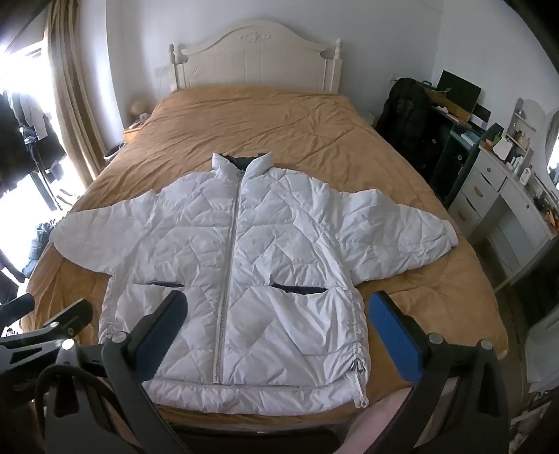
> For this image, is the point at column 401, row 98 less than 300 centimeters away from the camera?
yep
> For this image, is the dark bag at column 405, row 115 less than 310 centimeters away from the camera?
yep
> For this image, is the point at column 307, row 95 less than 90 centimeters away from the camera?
nope
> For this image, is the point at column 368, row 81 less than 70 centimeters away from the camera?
nope
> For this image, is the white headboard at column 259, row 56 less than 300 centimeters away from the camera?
yep
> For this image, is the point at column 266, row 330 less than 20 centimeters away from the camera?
nope
